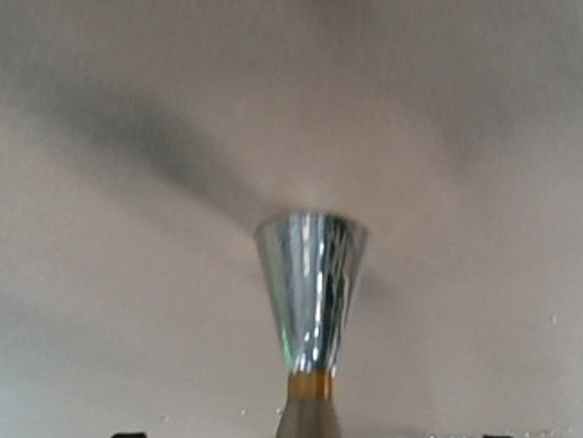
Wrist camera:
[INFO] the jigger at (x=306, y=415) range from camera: 214 mm
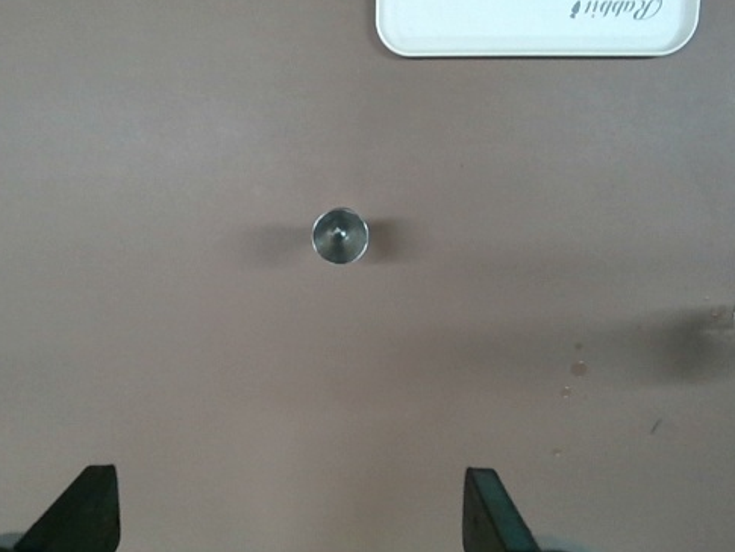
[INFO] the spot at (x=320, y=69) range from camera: 586 mm
